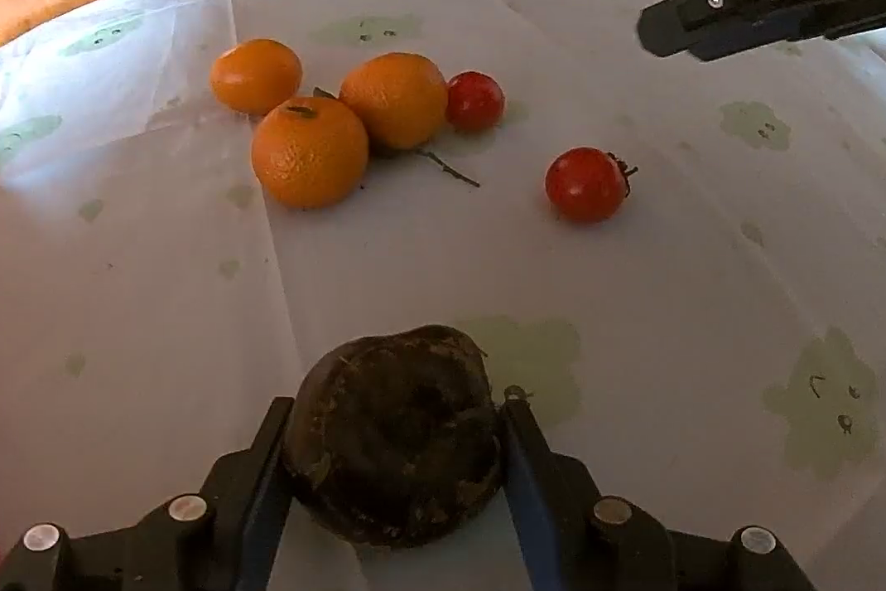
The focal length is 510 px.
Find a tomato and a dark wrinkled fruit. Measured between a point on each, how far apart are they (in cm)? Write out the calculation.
Tomato: pixel (477, 101), depth ~ 18.9 cm
Dark wrinkled fruit: pixel (390, 449), depth ~ 9.3 cm
Offset in the image plane ~ 10.7 cm
Depth offset = 18.9 - 9.3 = 9.6 cm
Total distance = sqrt(offset in the image plane**2 + depth offset**2) = sqrt(10.7**2 + 9.6**2) = 14.4 cm
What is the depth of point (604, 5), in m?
0.299
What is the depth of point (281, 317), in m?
0.144
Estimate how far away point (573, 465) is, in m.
0.088
